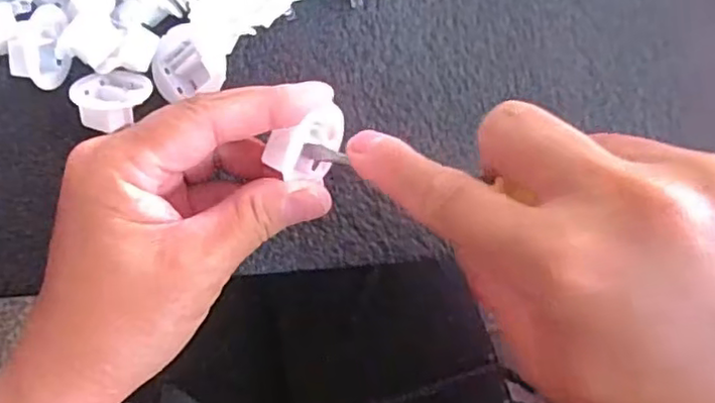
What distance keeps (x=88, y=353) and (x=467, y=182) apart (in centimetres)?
13.0

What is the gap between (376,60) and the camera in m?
0.30

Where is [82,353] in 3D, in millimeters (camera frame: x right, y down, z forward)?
(-89, 49, 199)

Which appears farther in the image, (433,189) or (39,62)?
(39,62)

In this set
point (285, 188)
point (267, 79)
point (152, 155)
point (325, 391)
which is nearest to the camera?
point (152, 155)

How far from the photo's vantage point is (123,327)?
0.655 feet

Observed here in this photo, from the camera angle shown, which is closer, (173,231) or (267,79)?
(173,231)

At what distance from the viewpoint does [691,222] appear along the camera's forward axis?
182 millimetres

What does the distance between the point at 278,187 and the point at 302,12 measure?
104 millimetres

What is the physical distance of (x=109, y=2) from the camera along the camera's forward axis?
0.26 m

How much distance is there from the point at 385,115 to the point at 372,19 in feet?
0.15

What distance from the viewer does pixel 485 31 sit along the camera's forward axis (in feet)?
1.04

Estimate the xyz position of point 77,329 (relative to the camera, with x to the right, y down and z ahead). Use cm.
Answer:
(-9.1, 4.2, 20.0)

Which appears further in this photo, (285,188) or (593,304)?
(285,188)

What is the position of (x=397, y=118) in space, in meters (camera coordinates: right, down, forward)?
(0.015, -0.036, 0.299)

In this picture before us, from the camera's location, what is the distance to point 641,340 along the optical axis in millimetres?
182

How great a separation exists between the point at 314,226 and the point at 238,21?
0.304 feet

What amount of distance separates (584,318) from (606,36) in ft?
0.62

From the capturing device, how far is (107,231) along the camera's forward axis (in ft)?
0.66

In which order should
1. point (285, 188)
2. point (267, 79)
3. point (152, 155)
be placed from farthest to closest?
point (267, 79) > point (285, 188) > point (152, 155)

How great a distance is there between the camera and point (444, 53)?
12.23 inches

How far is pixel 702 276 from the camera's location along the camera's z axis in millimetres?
182

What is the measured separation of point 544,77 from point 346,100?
0.09m
